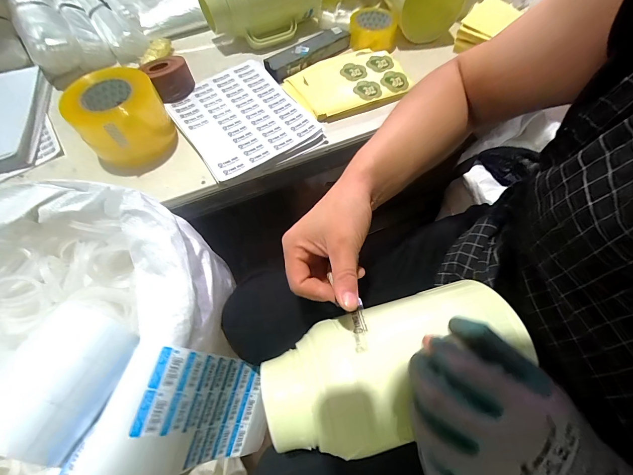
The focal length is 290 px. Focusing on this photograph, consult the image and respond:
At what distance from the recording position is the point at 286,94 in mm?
562

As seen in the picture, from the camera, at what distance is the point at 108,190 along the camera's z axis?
1.136ft

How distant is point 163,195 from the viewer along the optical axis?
1.690 ft

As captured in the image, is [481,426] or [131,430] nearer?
[481,426]

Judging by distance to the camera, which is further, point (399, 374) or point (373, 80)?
point (373, 80)

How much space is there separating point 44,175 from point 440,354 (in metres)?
0.673

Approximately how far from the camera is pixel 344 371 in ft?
0.933

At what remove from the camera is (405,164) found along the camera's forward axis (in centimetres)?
31.9

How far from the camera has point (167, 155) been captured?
0.544 m

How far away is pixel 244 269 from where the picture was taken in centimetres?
107.6

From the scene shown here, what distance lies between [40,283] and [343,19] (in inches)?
28.96

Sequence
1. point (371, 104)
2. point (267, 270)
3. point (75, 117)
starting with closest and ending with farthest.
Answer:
1. point (75, 117)
2. point (371, 104)
3. point (267, 270)

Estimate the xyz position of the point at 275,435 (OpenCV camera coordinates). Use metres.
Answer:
(-0.036, 0.175, 0.257)

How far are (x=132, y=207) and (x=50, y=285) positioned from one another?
0.464 ft

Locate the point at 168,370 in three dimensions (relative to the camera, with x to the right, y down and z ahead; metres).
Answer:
(-0.135, 0.121, 0.265)

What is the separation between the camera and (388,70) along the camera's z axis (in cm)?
57.2

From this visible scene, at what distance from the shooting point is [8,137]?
715 mm

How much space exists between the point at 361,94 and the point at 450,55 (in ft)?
0.852

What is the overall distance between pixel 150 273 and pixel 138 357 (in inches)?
3.37

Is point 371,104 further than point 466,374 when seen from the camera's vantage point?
Yes

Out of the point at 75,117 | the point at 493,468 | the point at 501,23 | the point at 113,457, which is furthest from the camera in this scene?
the point at 501,23

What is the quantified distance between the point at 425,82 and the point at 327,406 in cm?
36.1

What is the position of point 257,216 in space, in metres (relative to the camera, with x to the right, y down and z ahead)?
(-0.208, -0.073, 1.018)
